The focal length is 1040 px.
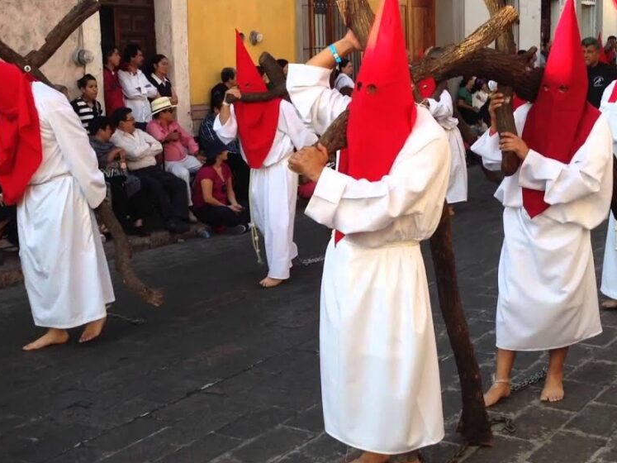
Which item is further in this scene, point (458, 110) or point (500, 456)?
point (458, 110)

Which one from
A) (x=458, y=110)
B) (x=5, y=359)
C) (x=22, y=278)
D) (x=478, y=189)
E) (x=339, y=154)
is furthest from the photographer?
(x=458, y=110)

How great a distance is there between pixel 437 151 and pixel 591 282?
162 cm

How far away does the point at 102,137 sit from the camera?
34.0 ft

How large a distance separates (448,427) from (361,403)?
1.02m

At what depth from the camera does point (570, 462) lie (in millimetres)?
4466

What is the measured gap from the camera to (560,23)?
4.98m

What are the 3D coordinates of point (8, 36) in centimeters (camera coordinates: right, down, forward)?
(-297, -192, 1025)

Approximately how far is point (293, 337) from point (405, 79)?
301 cm

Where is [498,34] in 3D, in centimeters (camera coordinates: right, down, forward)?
(84, -87, 463)

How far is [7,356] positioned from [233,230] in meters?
4.81

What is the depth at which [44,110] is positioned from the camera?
20.8ft

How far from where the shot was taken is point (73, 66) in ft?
36.1

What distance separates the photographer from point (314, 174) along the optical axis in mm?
3886

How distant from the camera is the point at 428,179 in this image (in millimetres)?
3919

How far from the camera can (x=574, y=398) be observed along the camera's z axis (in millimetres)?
5294

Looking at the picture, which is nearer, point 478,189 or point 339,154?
point 339,154

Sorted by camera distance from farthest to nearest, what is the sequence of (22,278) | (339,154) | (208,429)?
(22,278) > (208,429) > (339,154)

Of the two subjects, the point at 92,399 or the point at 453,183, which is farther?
the point at 453,183

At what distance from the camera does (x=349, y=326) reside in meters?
4.05

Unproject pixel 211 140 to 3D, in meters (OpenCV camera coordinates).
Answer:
(-1.10, -1.03, 11.68)

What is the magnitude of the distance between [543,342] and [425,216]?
147cm

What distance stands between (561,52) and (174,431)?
2587 mm
